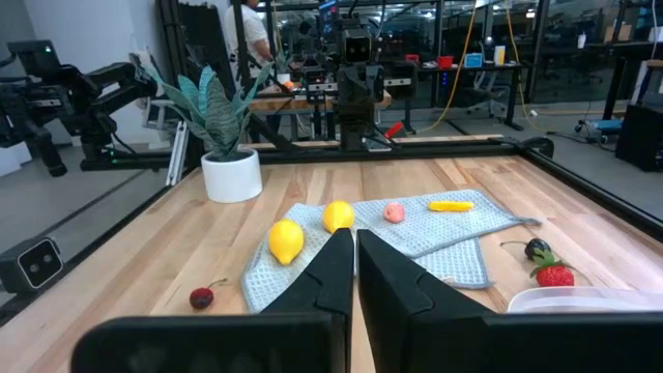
**If the picture were gradually cropped from its left side, which of the strawberry near (553, 274) or the red cherry near (201, 296) would survive longer?**
The strawberry.

**If something were placed exactly halfway between the red cherry near (201, 296) and the strawberry near (553, 274), would it appear to the right of the red cherry near (201, 296)?**
Yes.

**If someone wants to set a spoon beside the yellow lemon near (286, 233) on the same side as the gripper, which side, right or left, in the camera's view should they use?**
Right.

**After a horizontal flip of this photo, the yellow lemon near (286, 233) would be on which side of the gripper: left or right?**
Right.

